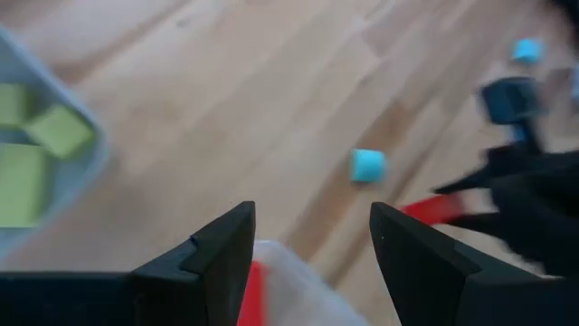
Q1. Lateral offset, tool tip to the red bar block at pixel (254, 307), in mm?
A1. Roughly 43 mm left for the red bar block at pixel (254, 307).

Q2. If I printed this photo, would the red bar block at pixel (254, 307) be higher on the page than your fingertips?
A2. No.

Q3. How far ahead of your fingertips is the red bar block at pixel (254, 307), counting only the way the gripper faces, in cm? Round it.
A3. 10 cm or so.

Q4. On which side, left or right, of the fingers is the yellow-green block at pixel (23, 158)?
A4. Left, no doubt.

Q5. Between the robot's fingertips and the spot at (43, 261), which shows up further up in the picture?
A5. The robot's fingertips are further up in the picture.

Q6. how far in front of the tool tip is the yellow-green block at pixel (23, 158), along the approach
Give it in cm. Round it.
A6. Approximately 10 cm.

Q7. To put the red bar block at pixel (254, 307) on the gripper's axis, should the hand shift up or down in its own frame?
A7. To aim directly at the red bar block at pixel (254, 307), the end effector must shift, in its own frame, down.

